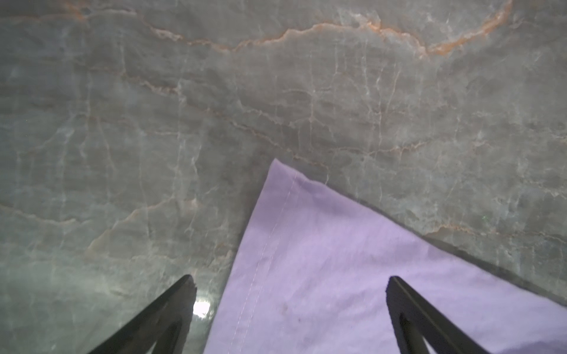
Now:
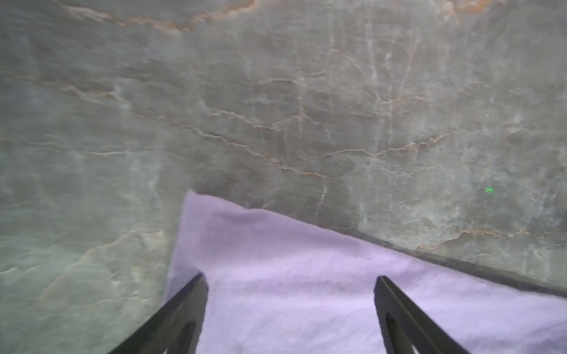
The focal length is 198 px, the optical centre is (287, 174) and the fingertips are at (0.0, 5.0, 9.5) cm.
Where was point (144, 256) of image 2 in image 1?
[178, 220]
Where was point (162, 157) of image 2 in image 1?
[204, 140]
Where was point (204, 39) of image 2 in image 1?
[245, 58]
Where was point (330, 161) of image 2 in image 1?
[332, 155]
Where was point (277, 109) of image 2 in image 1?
[294, 111]
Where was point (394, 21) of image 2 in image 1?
[382, 56]
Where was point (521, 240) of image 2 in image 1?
[493, 240]
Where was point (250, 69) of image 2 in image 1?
[276, 81]
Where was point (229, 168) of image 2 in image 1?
[254, 153]
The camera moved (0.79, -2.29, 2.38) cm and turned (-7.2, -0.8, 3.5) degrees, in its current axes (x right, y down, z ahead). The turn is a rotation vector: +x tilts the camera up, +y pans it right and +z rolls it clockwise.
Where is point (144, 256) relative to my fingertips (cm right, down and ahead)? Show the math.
Same point in image 1: (178, 220)
Lens distortion: small
Without the rotation = (178, 220) rotated by (7.2, 0.8, -3.5) degrees = (186, 200)
Disparity in y = 200 - 256 = -56 px
Pixels from centre = 200 - 174 = 26 px
Depth = (focal length × move down - pixels from centre × move ahead) / disparity = (198 × (-2.29) - 26 × 2.38) / (-56) = (-453.42 - 61.88) / (-56) = -515.3 / (-56) = 9.2 cm
Right of the camera ≈ -6.7 cm
Down from the camera ≈ 3.6 cm
From the fingertips = (right, down, depth) - fingertips = (-6.7, 3.6, 9.2) - (0.0, 5.0, 9.5) = (-6.7, -1.4, -0.3) cm
Would the fingertips close on that exact spot? no
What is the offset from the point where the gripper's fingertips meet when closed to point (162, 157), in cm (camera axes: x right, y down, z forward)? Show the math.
Same point in image 1: (204, 140)
Lens distortion: small
Without the rotation = (204, 140) rotated by (7.2, 0.8, -3.5) degrees = (202, 119)
Disparity in x = 202 - 162 = 40 px
Pixels from centre = 202 - 287 = -85 px
Depth = (focal length × move right - pixels from centre × move ahead) / disparity = (198 × 0.79 - (-85) × 2.38) / 40 = (156.42 - (-202.3)) / 40 = 358.72 / 40 = 9.0 cm
Right of the camera = (x - centre x) × depth / focal length = (162 - 287) × 9.0 / 198 = -5.7 cm
Down from the camera = (y - centre y) × depth / focal length = (157 - 174) × 9.0 / 198 = -0.8 cm
From the fingertips = (right, down, depth) - fingertips = (-5.7, -0.8, 9.0) - (0.0, 5.0, 9.5) = (-5.7, -5.8, -0.5) cm
Would the fingertips close on that exact spot? no
